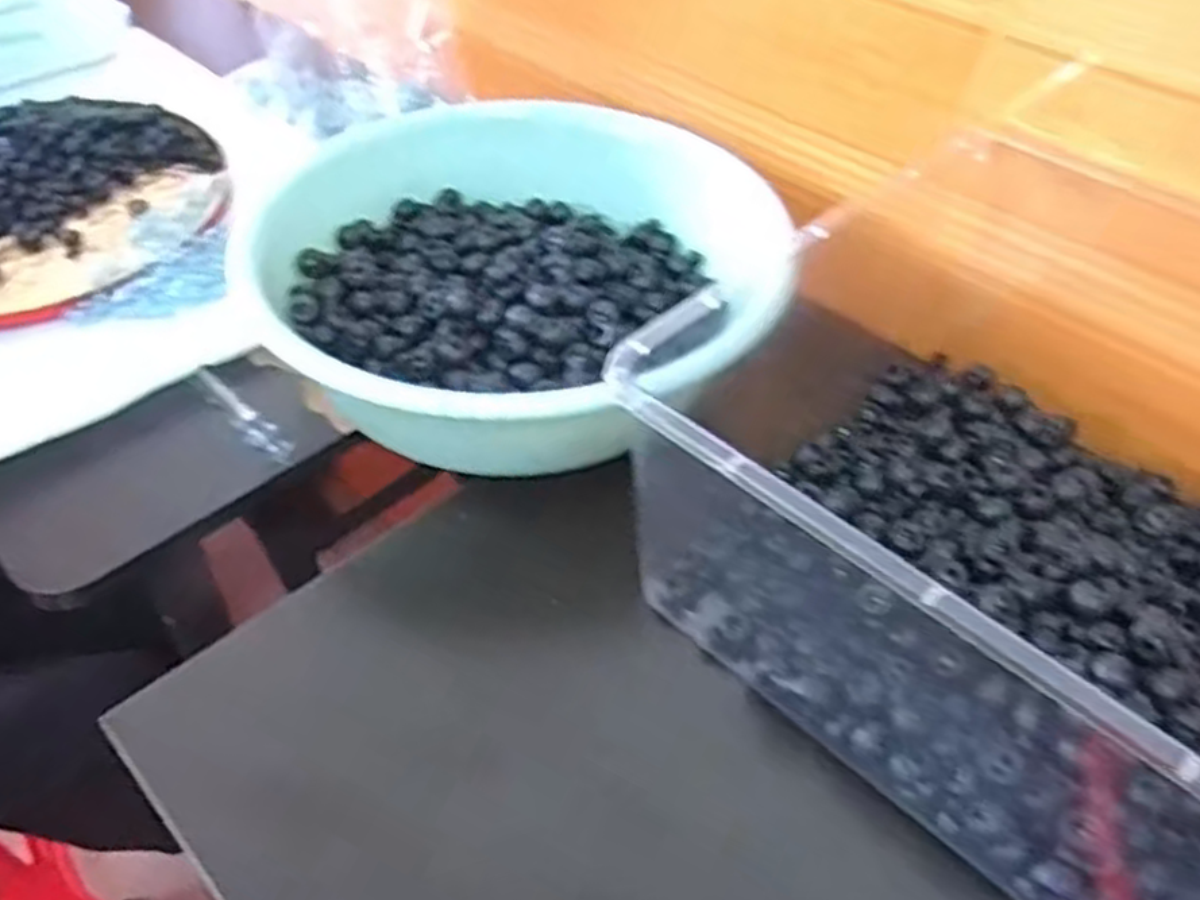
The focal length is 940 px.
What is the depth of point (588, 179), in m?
0.521
